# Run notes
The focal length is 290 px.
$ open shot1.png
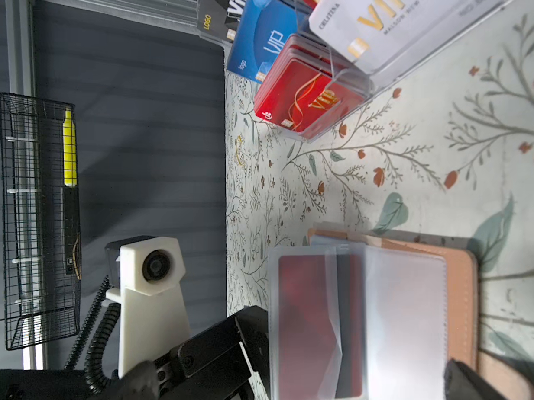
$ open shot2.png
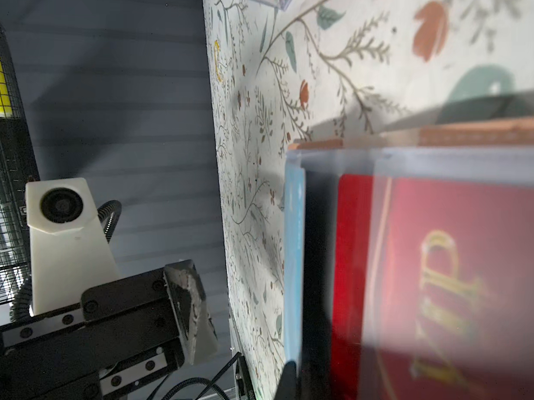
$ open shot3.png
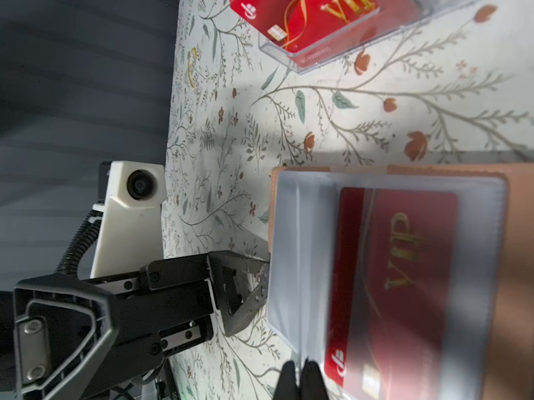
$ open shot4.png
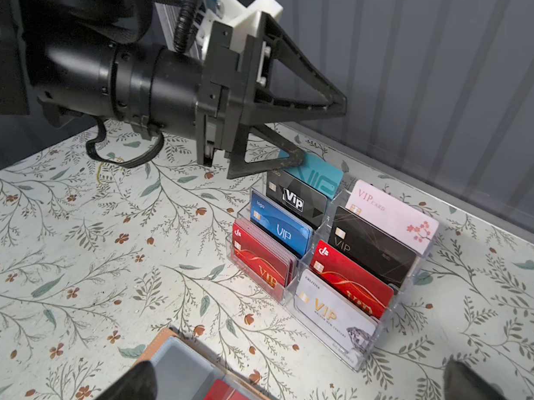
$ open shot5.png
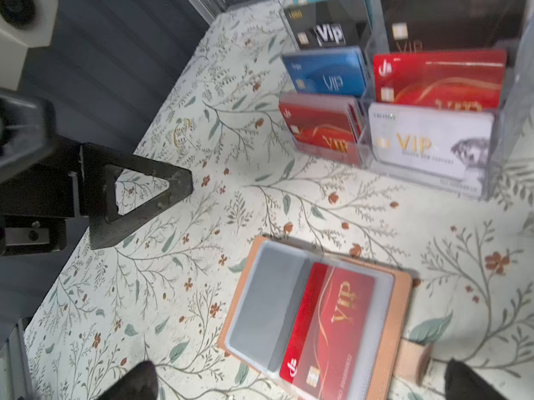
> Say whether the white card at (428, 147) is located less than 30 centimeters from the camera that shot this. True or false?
True
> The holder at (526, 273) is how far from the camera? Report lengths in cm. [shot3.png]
7.5
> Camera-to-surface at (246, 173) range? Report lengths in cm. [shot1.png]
50.7
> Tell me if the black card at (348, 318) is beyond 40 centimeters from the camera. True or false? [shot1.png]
False
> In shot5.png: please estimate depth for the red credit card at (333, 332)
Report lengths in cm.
20.5
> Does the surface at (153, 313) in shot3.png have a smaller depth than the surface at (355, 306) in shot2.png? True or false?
False
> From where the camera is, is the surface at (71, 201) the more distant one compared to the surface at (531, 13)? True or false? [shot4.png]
True
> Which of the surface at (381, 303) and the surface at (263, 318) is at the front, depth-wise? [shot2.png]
surface at (381, 303)
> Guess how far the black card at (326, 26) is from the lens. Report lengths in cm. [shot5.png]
24.7
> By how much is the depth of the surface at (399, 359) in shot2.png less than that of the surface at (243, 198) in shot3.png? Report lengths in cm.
20.0
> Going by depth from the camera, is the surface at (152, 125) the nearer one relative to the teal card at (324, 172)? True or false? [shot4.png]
True
